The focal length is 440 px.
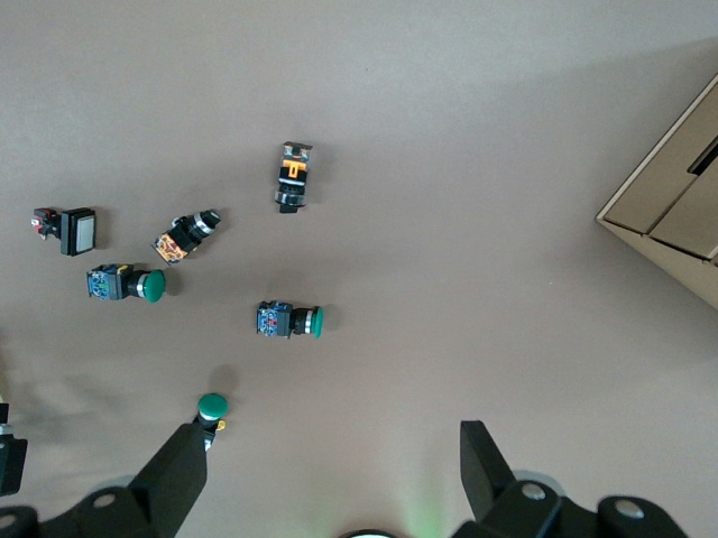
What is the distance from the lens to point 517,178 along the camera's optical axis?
1.643 feet

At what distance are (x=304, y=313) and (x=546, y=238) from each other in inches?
12.15

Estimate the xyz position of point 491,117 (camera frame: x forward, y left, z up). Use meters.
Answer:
(0.477, -0.144, 0.170)

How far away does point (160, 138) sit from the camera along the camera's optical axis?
1.567 feet

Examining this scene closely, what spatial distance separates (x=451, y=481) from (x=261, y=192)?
50.0 cm

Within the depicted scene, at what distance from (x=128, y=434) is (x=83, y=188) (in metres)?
0.346

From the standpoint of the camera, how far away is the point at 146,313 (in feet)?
1.796

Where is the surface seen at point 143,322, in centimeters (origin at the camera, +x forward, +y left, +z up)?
(55.2, 27.9, -6.6)

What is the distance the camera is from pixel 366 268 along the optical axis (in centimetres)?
53.4

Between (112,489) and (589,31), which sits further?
(589,31)

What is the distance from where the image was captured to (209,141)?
48.0 centimetres

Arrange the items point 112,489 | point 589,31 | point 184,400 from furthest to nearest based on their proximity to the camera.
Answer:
point 184,400
point 589,31
point 112,489

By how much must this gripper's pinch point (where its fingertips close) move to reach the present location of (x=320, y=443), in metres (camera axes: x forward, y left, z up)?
(0.457, 0.049, -0.188)

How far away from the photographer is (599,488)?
0.659 metres

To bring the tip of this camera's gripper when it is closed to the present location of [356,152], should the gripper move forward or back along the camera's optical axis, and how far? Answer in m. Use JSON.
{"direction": "forward", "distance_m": 0.324}

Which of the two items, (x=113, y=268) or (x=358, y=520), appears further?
(x=358, y=520)

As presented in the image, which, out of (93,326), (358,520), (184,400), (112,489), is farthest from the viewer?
(358,520)

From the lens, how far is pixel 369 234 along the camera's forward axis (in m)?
0.519

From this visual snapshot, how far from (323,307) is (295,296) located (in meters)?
0.038

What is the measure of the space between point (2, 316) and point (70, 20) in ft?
1.203

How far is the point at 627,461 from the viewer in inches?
25.29

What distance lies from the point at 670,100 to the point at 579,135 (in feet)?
0.335

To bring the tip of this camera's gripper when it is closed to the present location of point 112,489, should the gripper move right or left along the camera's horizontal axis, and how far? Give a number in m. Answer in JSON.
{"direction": "left", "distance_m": 0.052}

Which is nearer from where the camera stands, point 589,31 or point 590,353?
point 589,31

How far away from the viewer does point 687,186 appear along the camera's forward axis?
1.371 feet

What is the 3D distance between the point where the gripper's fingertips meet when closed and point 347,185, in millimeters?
371

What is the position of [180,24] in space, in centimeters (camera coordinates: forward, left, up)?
(44.1, 18.6, 25.3)
